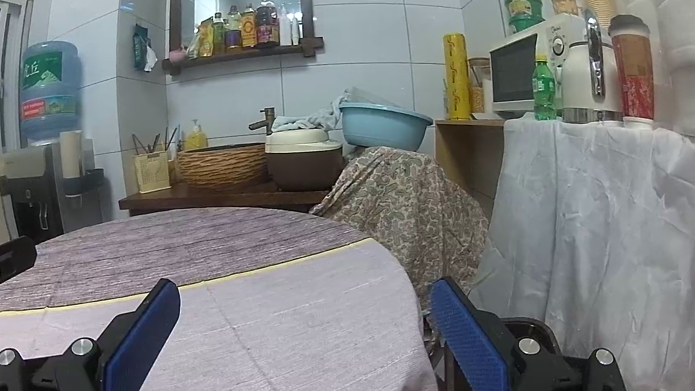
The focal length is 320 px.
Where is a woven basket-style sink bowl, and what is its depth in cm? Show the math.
Location: (234, 166)
Edges: (220, 146), (225, 187)
Span in pixels = √((225 - 220)² + (187 - 146)²) = 41 px
Real span ≈ 14.0 cm
Depth = focal length · real span / span in pixels = 320 · 14.0 / 41 = 109.3 cm
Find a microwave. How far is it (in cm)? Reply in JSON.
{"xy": [513, 55], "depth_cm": 74.0}
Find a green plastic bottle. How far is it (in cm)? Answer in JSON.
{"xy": [544, 83], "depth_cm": 52.9}
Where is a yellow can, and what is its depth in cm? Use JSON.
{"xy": [453, 41], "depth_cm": 105.3}
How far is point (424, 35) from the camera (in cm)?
125.0
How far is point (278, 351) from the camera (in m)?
0.272
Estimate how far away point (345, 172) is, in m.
0.967
